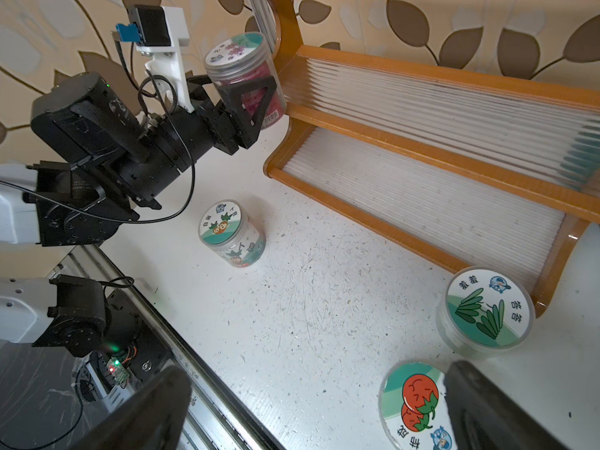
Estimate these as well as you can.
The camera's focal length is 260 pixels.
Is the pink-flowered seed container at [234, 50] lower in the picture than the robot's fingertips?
no
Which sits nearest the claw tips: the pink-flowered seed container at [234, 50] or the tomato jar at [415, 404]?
the tomato jar
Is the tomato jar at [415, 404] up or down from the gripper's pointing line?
down
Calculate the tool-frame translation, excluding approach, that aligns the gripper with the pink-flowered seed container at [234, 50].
left 4.0 inches and up 5.1 inches
